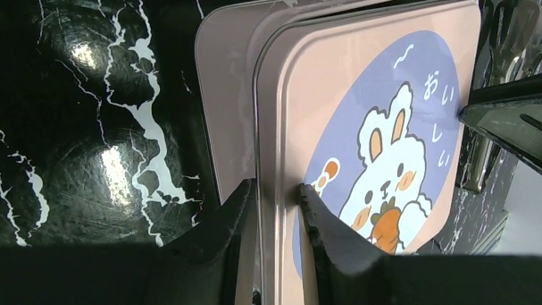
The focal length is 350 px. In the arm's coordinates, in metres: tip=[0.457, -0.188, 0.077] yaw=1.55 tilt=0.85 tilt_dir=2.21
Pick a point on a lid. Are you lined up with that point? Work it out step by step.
Lid: pixel (362, 94)
Spot straight below the gripper: (279, 189)
Error right in the picture ≈ 0.045 m
Error up in the picture ≈ 0.036 m
Picture right, in the arm's axes = (cos(yaw), sin(yaw)) = (cos(1.55), sin(1.55)) = (0.021, 1.000)
Picture up, in the arm's axes = (-sin(yaw), cos(yaw)) = (-1.000, 0.021)
Move = error right × picture right + error up × picture up = 0.045 × (0.021, 1.000) + 0.036 × (-1.000, 0.021) = (-0.035, 0.046) m
Goal = tip + move = (0.457, -0.188) + (-0.035, 0.046) = (0.422, -0.142) m
Length of the move = √((-0.035)² + 0.046²) = 0.058 m
Lined up (within 0.02 m)? 0.058 ≥ 0.02, so no
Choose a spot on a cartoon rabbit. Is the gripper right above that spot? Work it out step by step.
Cartoon rabbit: pixel (386, 207)
Spot straight below the gripper: (279, 189)
Error right in the picture ≈ 0.092 m
Error up in the picture ≈ -0.046 m
Picture right, in the arm's axes = (cos(yaw), sin(yaw)) = (cos(1.55), sin(1.55)) = (0.021, 1.000)
Picture up, in the arm's axes = (-sin(yaw), cos(yaw)) = (-1.000, 0.021)
Move = error right × picture right + error up × picture up = 0.092 × (0.021, 1.000) + (-0.046) × (-1.000, 0.021) = (0.048, 0.091) m
Goal = tip + move = (0.457, -0.188) + (0.048, 0.091) = (0.505, -0.097) m
Length of the move = √(0.048² + 0.091²) = 0.103 m
Lined up (within 0.02 m)? 0.103 ≥ 0.02, so no
